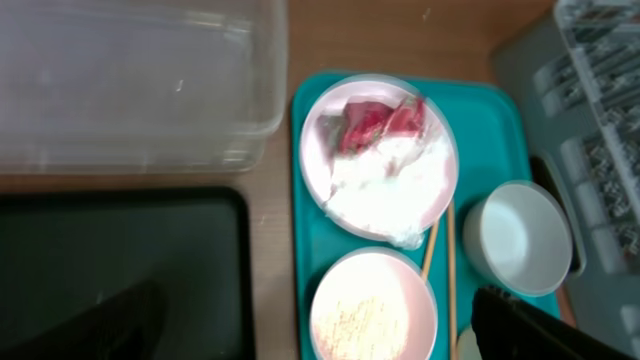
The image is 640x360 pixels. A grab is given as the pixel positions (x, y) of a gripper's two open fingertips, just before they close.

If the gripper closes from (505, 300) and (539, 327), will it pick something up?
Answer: No

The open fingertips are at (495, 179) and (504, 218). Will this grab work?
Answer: Yes

